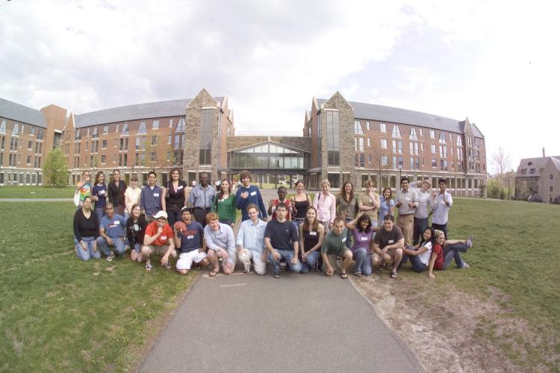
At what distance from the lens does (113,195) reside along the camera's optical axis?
24.7 feet

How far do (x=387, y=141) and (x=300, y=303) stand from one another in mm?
54165

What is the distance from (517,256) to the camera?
7.32 metres

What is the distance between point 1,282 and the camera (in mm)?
4805

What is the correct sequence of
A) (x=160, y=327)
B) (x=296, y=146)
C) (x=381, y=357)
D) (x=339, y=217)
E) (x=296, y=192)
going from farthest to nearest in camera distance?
(x=296, y=146) > (x=296, y=192) > (x=339, y=217) > (x=160, y=327) > (x=381, y=357)

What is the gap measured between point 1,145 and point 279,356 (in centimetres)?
7520

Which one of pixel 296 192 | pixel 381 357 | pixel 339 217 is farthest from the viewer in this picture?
pixel 296 192

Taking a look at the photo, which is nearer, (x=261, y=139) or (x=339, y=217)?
(x=339, y=217)

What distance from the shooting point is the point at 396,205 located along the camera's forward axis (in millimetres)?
7305

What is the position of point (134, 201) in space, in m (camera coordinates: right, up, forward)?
(-3.96, -0.42, 7.47)

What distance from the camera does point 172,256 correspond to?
6.65 metres

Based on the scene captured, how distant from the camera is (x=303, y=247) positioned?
6492 millimetres

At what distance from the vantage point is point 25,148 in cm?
5825

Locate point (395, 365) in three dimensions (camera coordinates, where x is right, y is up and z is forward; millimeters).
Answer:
(1395, -2171, 3312)

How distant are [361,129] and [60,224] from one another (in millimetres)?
50040

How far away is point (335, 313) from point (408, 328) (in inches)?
43.4

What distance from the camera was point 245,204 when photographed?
702 cm

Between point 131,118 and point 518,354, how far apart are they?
63.4 meters

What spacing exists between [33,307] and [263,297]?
3516 millimetres

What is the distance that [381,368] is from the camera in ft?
10.6

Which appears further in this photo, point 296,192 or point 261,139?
point 261,139

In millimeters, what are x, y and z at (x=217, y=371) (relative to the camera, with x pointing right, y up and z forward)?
(-712, -2118, 3127)
